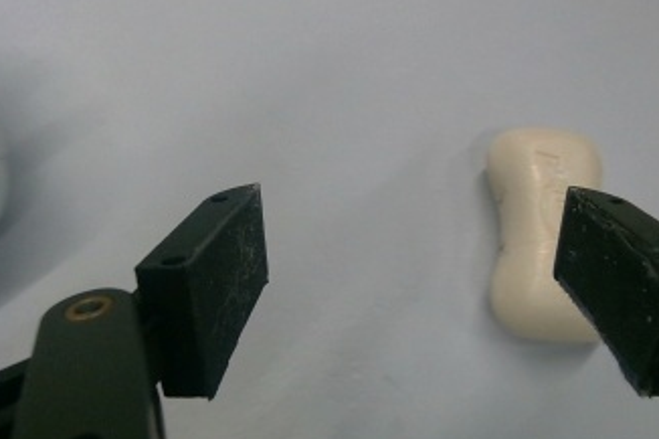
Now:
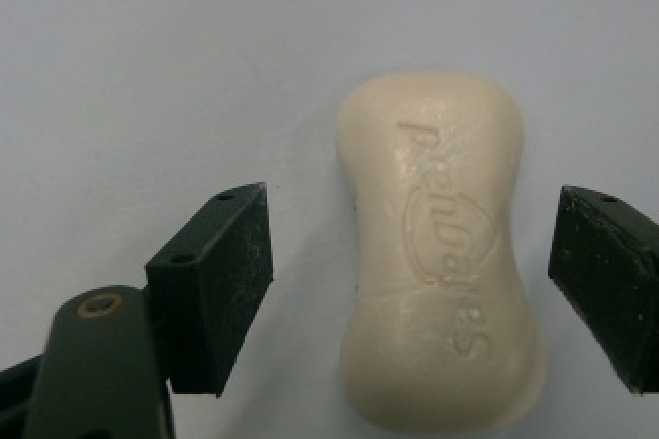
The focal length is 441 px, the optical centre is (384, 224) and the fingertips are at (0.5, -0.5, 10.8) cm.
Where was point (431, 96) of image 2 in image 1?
[553, 138]
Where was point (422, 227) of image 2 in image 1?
[551, 208]
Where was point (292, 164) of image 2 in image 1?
[448, 179]
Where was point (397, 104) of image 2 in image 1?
[533, 140]
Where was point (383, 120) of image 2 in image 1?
[525, 148]
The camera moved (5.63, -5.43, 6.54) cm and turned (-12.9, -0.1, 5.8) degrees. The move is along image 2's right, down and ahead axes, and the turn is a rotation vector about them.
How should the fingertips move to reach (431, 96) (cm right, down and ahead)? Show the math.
Match in image 1: (553, 138)
Lens distortion: small
Corrected for the turn = (553, 138) rotated by (12.9, 0.1, -5.8) degrees = (552, 10)
Disparity in x = 552 − 431 = 121 px
Pixels from centre = 552 − 384 = 168 px
Depth = (focal length × move right − pixels from centre × move ahead) / disparity = (441 × 5.63 − 168 × 6.54) / 121 = (2482.83 − 1098.72) / 121 = 1384.11 / 121 = 11.4 cm
Right of the camera = (x − centre x) × depth / focal length = (431 − 384) × 11.4 / 441 = 1.2 cm
Down from the camera = (y − centre y) × depth / focal length = (96 − 224) × 11.4 / 441 = -3.3 cm
Offset = (right, down, depth) − fingertips = (1.2, -3.3, 11.4) − (0.5, -0.5, 10.8) = (0.7, -2.8, 0.6) cm
Between the fingers? no
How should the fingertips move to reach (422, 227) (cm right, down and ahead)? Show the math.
Match in image 1: (551, 208)
Lens distortion: small
Corrected for the turn = (551, 208) rotated by (12.9, 0.1, -5.8) degrees = (551, 88)
Disparity in y = 88 − 227 = -139 px
Pixels from centre = 88 − 224 = -136 px
Depth = (focal length × move down − pixels from centre × move ahead) / disparity = (441 × (-5.43) − (-136) × 6.54) / (-139) = (-2394.63 − (-889.44)) / (-139) = -1505.19 / (-139) = 10.8 cm
Right of the camera = (x − centre x) × depth / focal length = (422 − 384) × 10.8 / 441 = 0.9 cm
Down from the camera = (y − centre y) × depth / focal length = (227 − 224) × 10.8 / 441 = 0.1 cm
Offset = (right, down, depth) − fingertips = (0.9, 0.1, 10.8) − (0.5, -0.5, 10.8) = (0.4, 0.6, 0.0) cm
Between the fingers? yes
